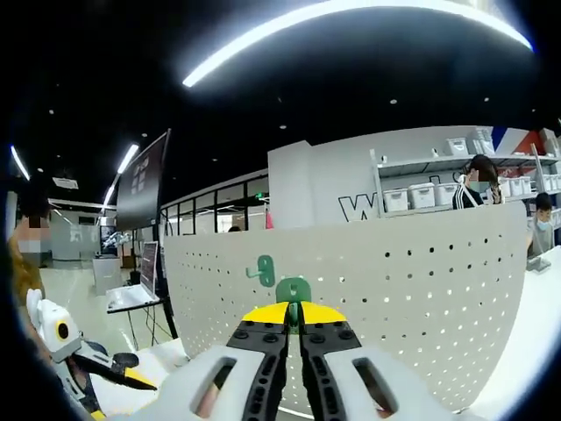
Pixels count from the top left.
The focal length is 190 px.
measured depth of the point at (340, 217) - 265 cm
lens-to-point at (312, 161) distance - 291 cm
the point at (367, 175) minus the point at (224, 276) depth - 223 cm
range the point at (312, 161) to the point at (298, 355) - 292 cm
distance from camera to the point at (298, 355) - 21 cm
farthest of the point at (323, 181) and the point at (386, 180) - the point at (323, 181)
